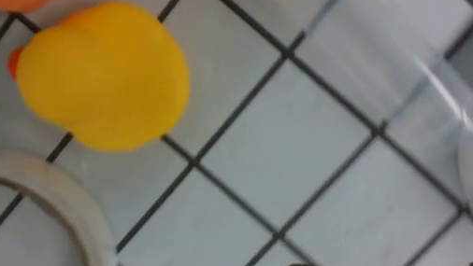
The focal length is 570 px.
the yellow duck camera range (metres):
0.16
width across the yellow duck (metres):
0.05
